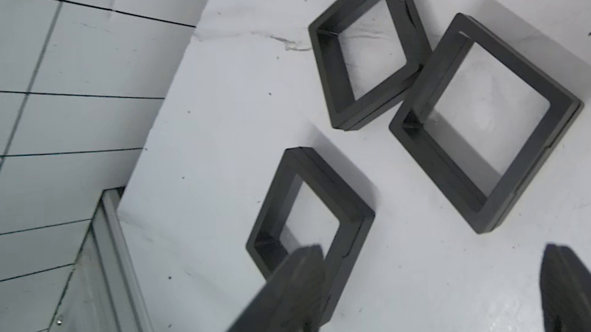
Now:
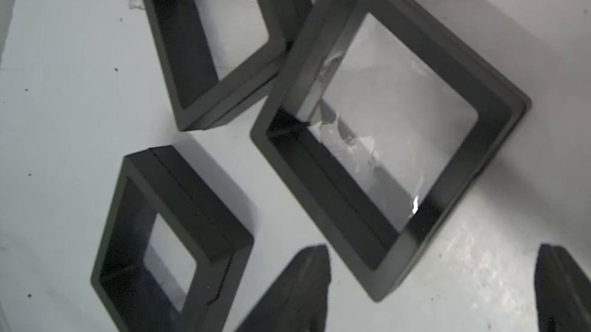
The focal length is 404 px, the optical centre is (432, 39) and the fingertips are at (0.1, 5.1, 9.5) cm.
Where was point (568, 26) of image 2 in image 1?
out of view
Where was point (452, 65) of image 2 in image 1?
[535, 77]
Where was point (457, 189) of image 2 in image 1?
[533, 157]
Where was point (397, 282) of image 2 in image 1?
[491, 222]
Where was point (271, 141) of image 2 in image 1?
[405, 131]
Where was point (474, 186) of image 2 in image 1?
[547, 154]
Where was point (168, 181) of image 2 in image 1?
[315, 169]
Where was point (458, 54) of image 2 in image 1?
[538, 71]
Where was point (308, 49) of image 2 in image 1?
[432, 70]
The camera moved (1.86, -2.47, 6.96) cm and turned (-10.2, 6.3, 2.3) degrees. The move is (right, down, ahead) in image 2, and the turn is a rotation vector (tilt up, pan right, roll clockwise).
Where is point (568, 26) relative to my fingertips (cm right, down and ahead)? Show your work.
In image 1: out of view, so can't triangulate
Depth by eye ≈ 11.0 cm
Right of the camera = (x - centre x) × depth / focal length = (568 - 432) × 11.0 / 404 = 3.7 cm
Down from the camera = (y - centre y) × depth / focal length = (26 - 39) × 11.0 / 404 = -0.4 cm
From the fingertips = (right, down, depth) - fingertips = (3.7, -0.4, 11.0) - (0.1, 5.1, 9.5) = (3.6, -5.5, 1.5) cm
Between the fingers? no
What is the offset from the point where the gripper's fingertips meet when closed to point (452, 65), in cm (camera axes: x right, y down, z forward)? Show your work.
In image 1: (535, 77)
Lens distortion: small
Without the rotation = (535, 77) rotated by (10.2, -6.3, -2.3) degrees = (489, 2)
Disparity in y = 2 - 65 = -63 px
Pixels from centre = 2 - 39 = -37 px
Depth = (focal length × move down - pixels from centre × move ahead) / disparity = (404 × (-2.47) - (-37) × 6.96) / (-63) = (-997.88 - (-257.52)) / (-63) = -740.36 / (-63) = 11.8 cm
Right of the camera = (x - centre x) × depth / focal length = (452 - 432) × 11.8 / 404 = 0.6 cm
Down from the camera = (y - centre y) × depth / focal length = (65 - 39) × 11.8 / 404 = 0.8 cm
From the fingertips = (right, down, depth) - fingertips = (0.6, 0.8, 11.8) - (0.1, 5.1, 9.5) = (0.5, -4.3, 2.3) cm
Between the fingers? no
